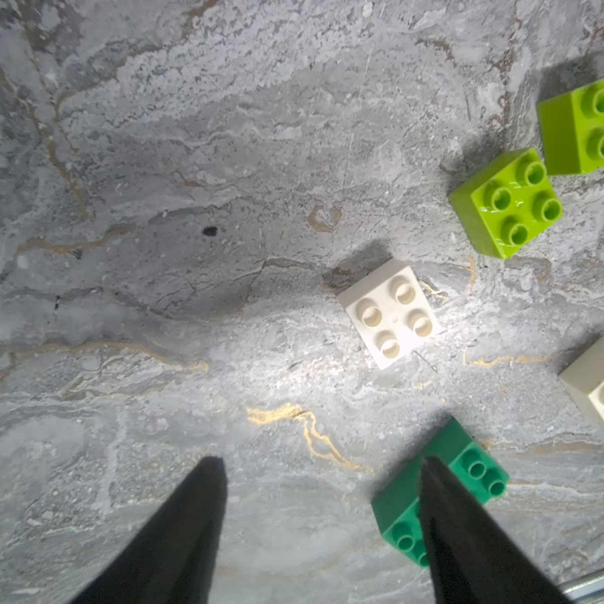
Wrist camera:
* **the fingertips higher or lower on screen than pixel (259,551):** higher
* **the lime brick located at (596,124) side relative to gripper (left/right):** right
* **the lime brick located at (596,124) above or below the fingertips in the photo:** above
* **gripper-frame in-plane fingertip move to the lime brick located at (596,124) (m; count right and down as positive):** 0.111, -0.082
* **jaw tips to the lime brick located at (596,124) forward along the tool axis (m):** 0.089
